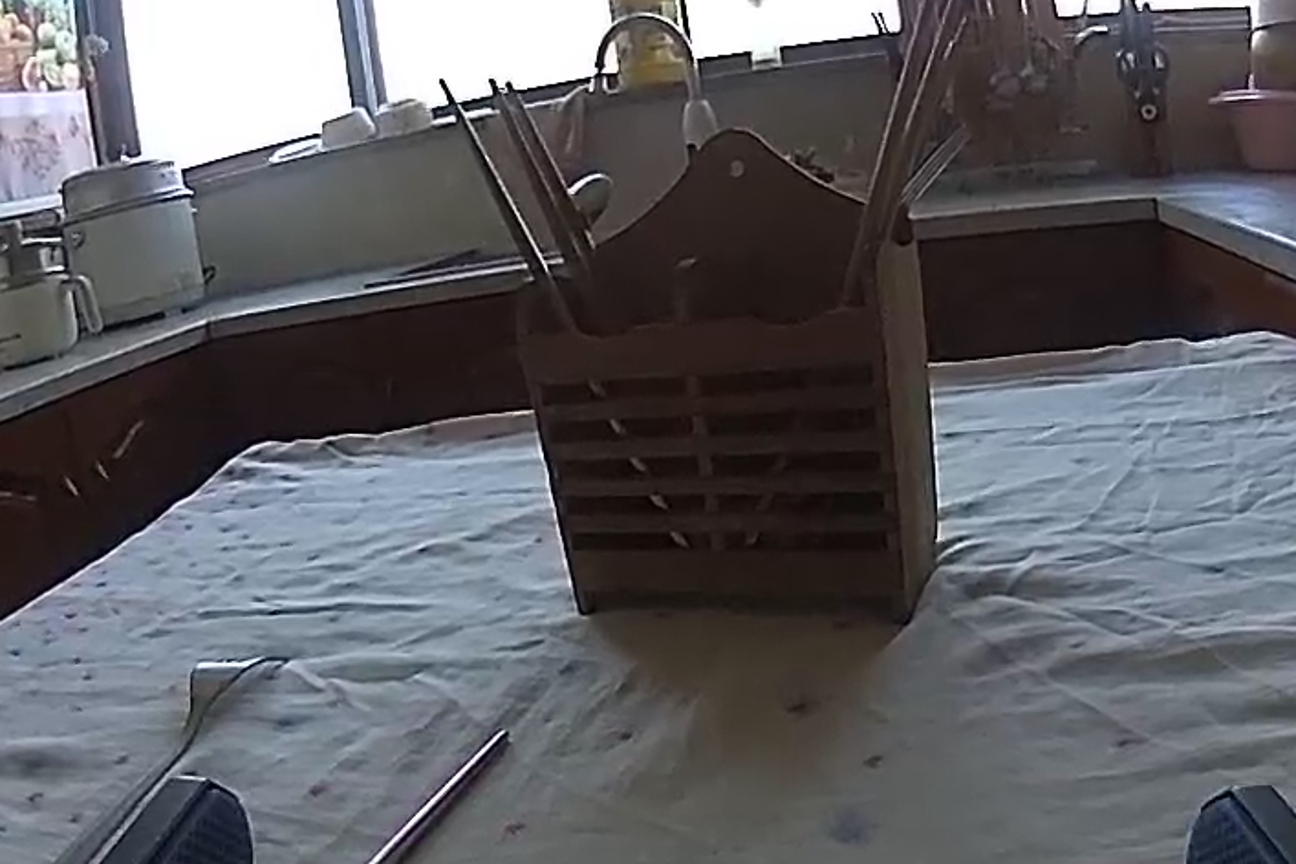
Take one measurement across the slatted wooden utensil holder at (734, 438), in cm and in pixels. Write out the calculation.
True size ≈ 19.3 cm
Opposite edges: (708, 141), (741, 609)
Apparent size = √((741 - 708)² + (609 - 141)²) = 469 px
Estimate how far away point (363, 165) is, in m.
2.142
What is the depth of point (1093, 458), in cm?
55.6
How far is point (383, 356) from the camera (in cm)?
162.5
